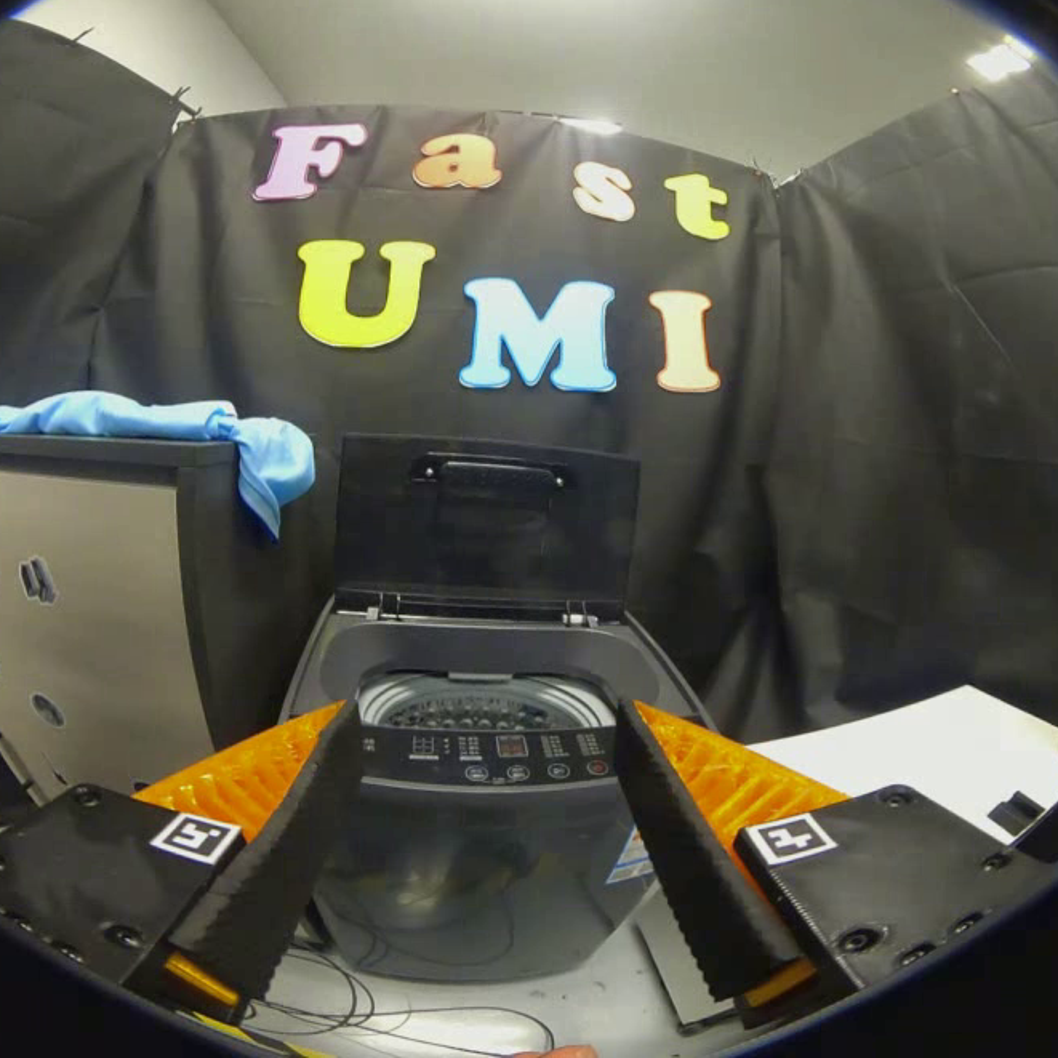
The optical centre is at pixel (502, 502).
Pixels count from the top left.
(1) xyz of the lid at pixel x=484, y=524 relative to the camera, in meters, axes x right, y up, z forward.
Solution: (-0.021, -0.027, 0.604)
